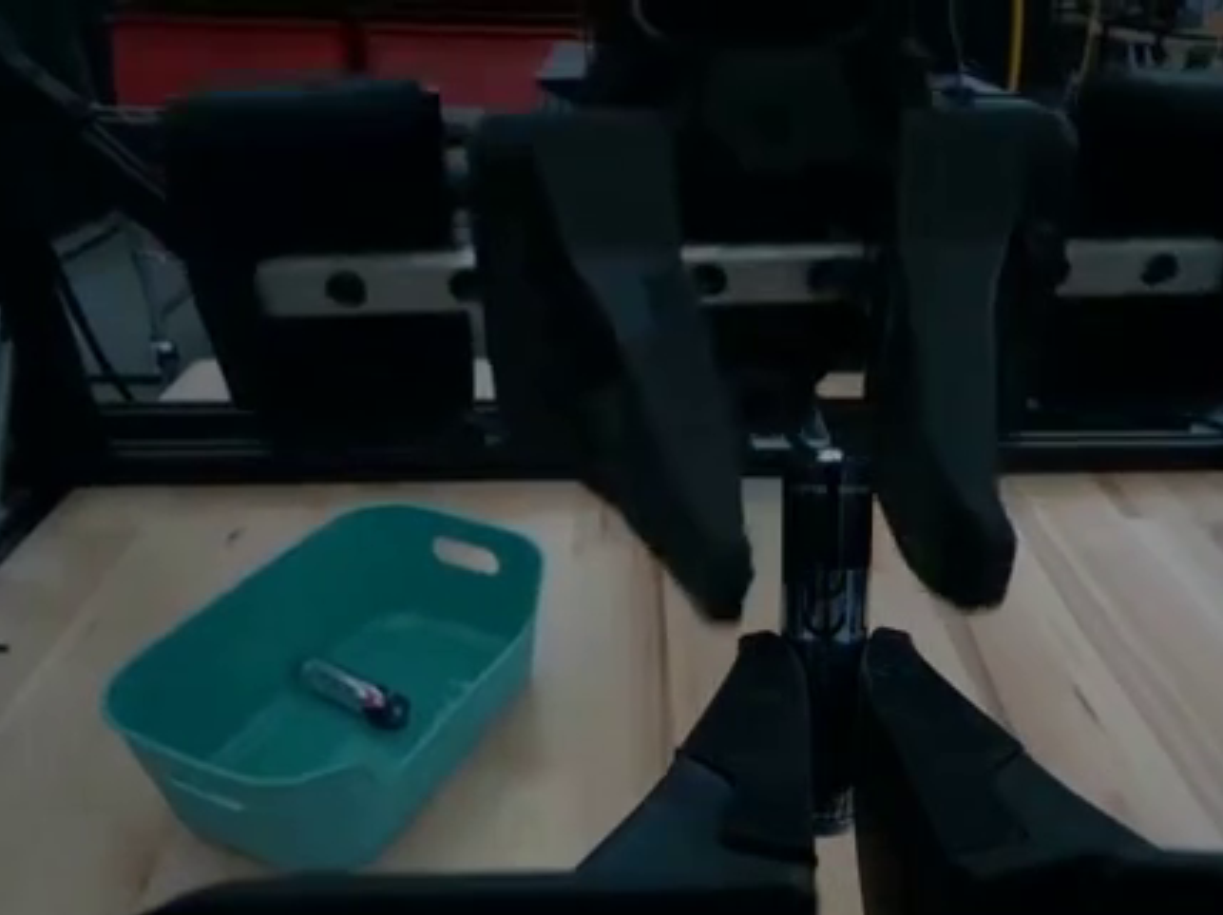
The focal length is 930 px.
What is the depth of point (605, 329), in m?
0.120
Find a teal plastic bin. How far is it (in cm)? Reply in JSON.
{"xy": [400, 597], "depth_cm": 42.9}
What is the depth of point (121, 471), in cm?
52.8
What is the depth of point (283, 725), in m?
0.374
